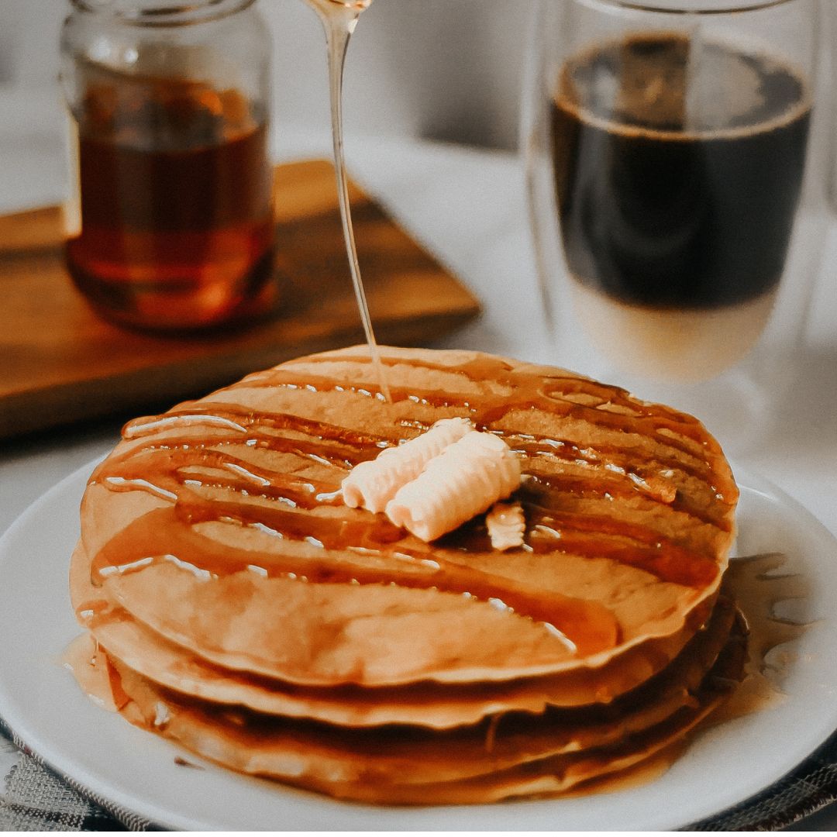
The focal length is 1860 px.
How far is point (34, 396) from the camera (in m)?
0.54
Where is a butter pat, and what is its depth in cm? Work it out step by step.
Position in the image: (456, 485)
Endpoints: (396, 524), (510, 450)
Apparent size = √((510 - 396)² + (524 - 450)²) = 136 px
Real size ≈ 3.0 cm
Depth = focal length · real size / apparent size = 1860 · 3.0 / 136 = 41.0 cm
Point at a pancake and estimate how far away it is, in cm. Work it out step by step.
Position in the image: (401, 608)
Endpoints: (70, 573), (718, 594)
Apparent size = √((718 - 70)² + (594 - 573)²) = 648 px
Real size ≈ 14.0 cm
Depth = focal length · real size / apparent size = 1860 · 14.0 / 648 = 40.2 cm
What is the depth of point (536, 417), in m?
0.46
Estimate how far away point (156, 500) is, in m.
0.42
